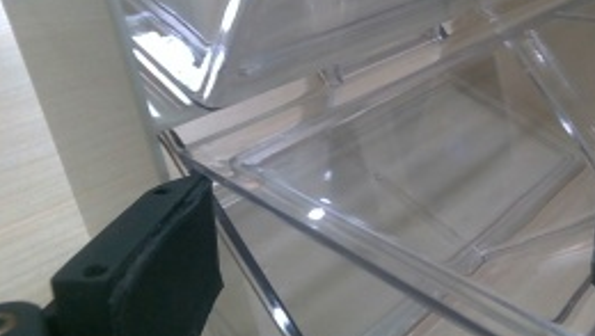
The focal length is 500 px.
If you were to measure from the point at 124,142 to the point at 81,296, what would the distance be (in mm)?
68

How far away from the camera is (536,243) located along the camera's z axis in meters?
0.247

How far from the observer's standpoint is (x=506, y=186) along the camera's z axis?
0.914 ft

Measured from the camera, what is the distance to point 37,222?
242 mm

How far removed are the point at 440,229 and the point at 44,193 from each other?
0.197 metres

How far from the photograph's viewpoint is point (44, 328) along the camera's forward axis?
66mm

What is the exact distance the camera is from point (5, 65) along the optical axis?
1.087 ft

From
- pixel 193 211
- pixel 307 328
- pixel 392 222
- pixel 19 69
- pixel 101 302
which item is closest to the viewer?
pixel 101 302

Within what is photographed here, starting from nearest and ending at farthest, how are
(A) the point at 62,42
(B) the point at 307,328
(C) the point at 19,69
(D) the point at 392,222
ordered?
(A) the point at 62,42
(B) the point at 307,328
(D) the point at 392,222
(C) the point at 19,69

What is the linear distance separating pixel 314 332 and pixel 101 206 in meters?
0.096

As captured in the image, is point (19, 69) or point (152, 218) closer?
point (152, 218)

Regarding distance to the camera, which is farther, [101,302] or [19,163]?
[19,163]

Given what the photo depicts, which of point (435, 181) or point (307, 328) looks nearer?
point (307, 328)

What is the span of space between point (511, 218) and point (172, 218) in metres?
0.225

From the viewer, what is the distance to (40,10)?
0.135 m

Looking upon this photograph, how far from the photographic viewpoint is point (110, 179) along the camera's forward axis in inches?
5.94

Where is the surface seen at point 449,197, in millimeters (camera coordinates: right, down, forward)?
(85, 17, 269)

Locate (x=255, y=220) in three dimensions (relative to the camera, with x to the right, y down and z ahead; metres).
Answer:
(-0.020, 0.026, 0.248)

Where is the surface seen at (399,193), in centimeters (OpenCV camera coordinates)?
(5.7, 1.4, 27.0)

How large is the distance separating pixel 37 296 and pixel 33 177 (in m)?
0.073

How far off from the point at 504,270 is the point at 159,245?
202mm

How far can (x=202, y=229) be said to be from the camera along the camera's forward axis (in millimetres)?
92

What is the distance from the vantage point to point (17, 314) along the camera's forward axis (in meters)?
0.067
